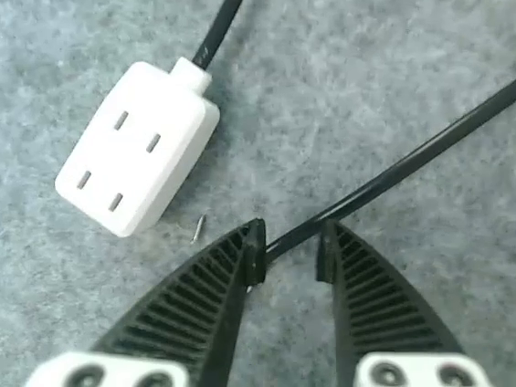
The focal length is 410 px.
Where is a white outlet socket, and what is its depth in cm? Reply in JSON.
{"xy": [137, 159], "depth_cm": 12.3}
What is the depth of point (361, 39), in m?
0.133
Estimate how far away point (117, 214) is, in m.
0.124
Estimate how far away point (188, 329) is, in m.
0.087
